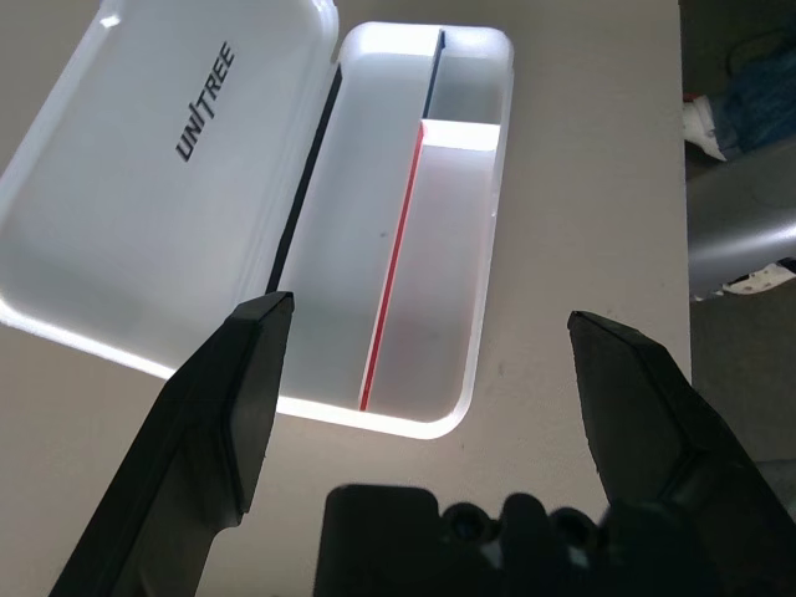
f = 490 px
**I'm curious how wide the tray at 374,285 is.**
Just about 8.7 cm.

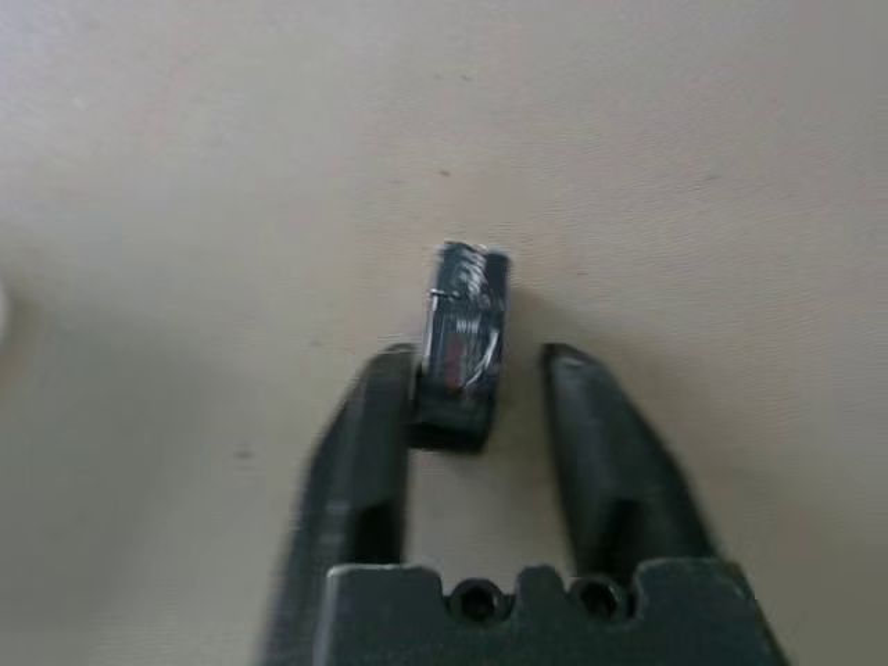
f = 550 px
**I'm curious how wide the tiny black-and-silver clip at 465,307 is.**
Just about 1.5 cm.

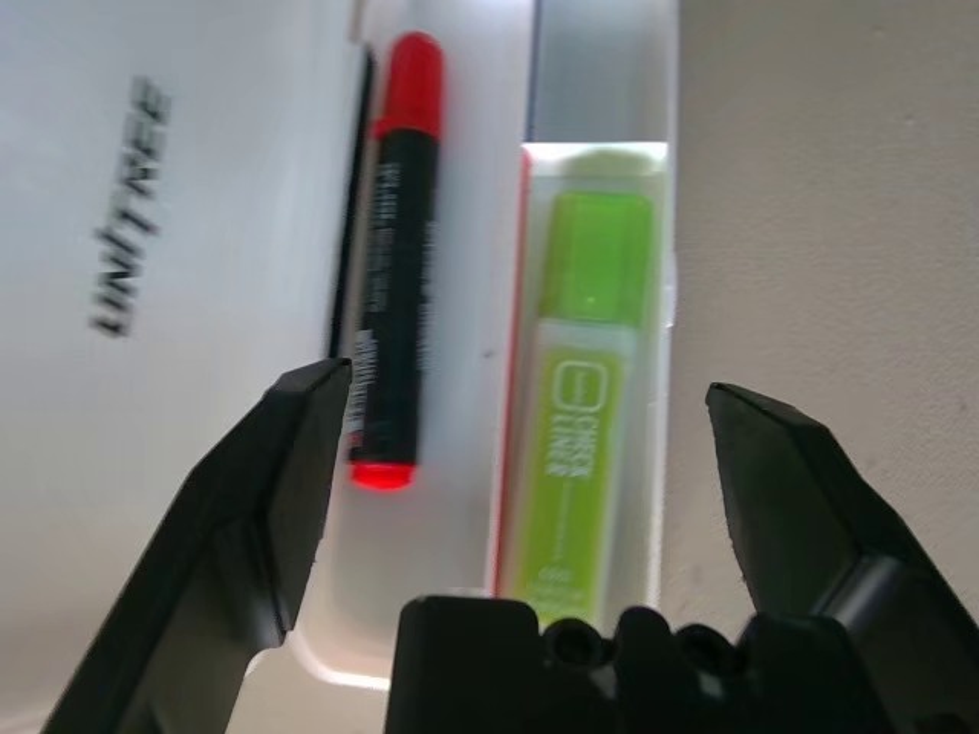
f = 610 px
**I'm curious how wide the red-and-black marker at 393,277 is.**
Just about 1.5 cm.

